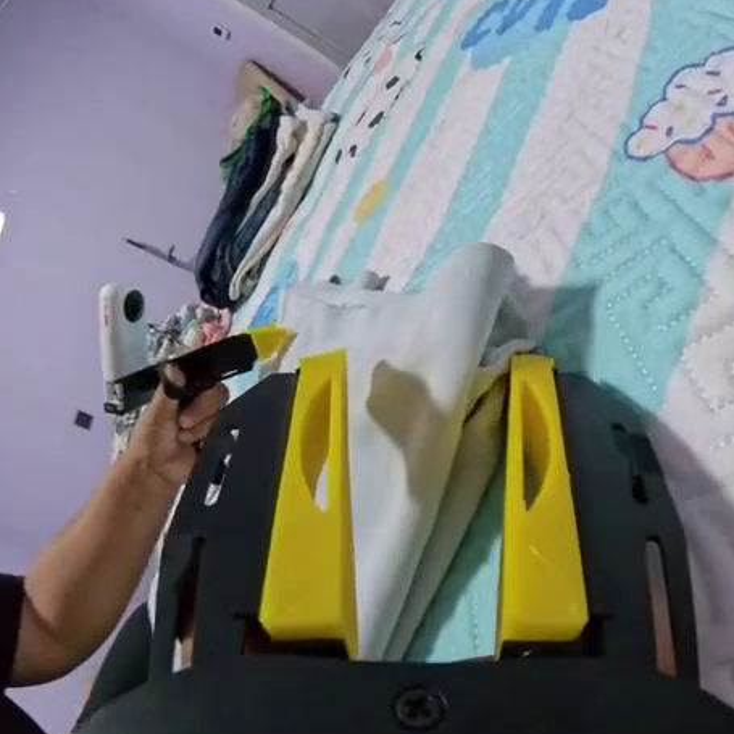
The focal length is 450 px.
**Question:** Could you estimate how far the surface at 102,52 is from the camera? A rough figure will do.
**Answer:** Approximately 232 centimeters.

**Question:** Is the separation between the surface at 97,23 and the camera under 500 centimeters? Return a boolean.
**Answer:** True

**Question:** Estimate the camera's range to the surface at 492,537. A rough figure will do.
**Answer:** 14 centimeters, roughly.

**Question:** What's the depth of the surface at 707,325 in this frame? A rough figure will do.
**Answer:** About 11 centimeters.

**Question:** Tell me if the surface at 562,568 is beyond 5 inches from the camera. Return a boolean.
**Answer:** False

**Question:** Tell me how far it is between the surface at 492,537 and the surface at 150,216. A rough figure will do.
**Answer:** Around 308 centimeters, point to point.

